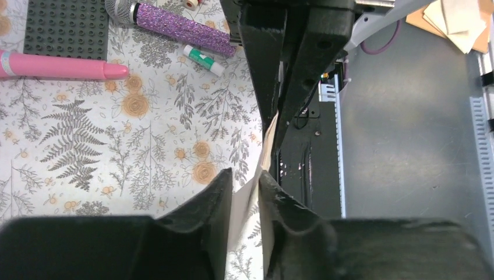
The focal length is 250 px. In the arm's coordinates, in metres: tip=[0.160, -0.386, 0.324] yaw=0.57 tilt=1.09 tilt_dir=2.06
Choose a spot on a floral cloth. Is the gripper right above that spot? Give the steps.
Floral cloth: at (117, 146)
Spot straight below the gripper: (217, 189)
Error right in the image ≈ -0.174 m
Error up in the image ≈ 0.070 m
Image right, in the arm's axes = (cos(yaw), sin(yaw)) = (cos(0.57), sin(0.57)) = (0.842, 0.540)
Image up, in the arm's axes = (-sin(yaw), cos(yaw)) = (-0.540, 0.842)
Move = error right × image right + error up × image up = -0.174 × (0.842, 0.540) + 0.070 × (-0.540, 0.842) = (-0.184, -0.035) m
Goal = tip + move = (0.160, -0.386) + (-0.184, -0.035) = (-0.024, -0.421) m
Distance to move = √((-0.184)² + (-0.035)²) = 0.187 m
Lined up (within 0.02 m)? 0.187 ≥ 0.02, so no
